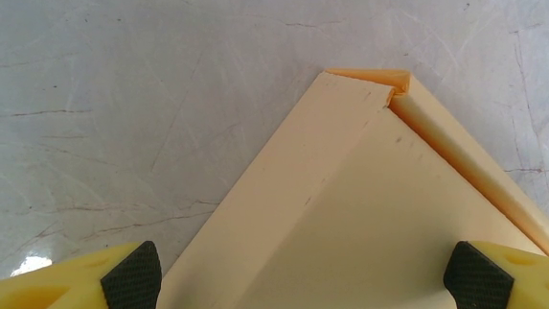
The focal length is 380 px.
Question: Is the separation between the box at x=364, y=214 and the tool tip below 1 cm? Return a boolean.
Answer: False

